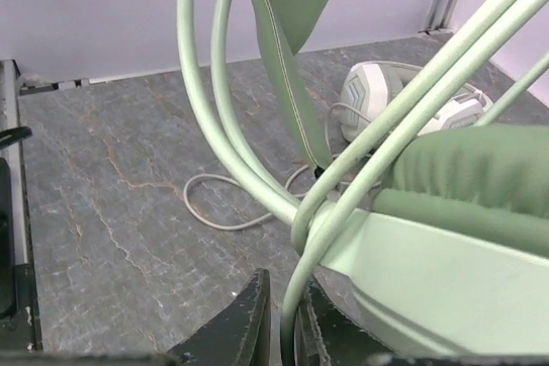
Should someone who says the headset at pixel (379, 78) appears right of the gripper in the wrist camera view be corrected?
No
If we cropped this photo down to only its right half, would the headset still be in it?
Yes
